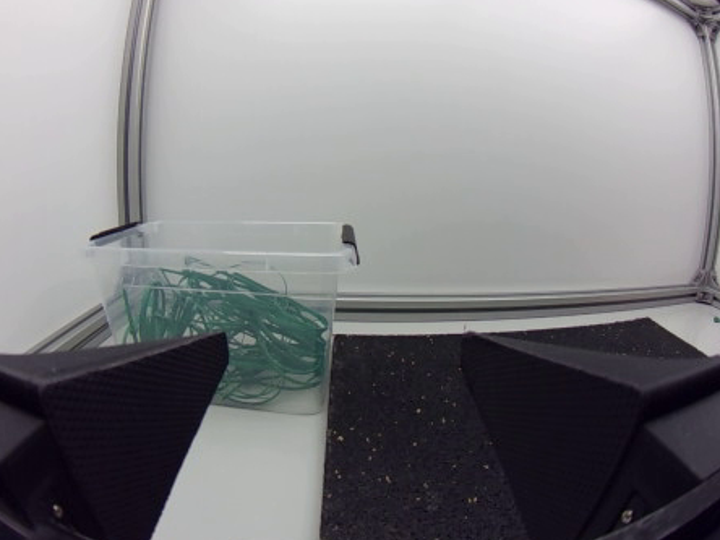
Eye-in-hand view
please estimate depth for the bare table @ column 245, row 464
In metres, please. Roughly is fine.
0.28

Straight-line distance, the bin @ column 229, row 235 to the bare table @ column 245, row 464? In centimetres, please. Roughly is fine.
29

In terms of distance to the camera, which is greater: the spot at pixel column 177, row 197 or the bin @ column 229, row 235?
spot at pixel column 177, row 197

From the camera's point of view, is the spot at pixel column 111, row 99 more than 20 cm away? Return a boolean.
true

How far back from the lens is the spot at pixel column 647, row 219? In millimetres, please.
644

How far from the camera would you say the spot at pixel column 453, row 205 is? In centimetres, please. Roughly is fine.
62

